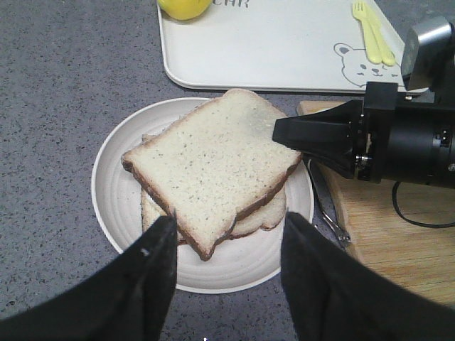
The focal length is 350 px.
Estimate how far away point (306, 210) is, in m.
0.322
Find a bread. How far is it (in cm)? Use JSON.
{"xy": [215, 166], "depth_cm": 30.1}
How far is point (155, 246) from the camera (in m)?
0.089
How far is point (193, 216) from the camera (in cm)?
28.5
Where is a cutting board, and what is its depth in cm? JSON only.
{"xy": [414, 256], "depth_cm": 32.5}
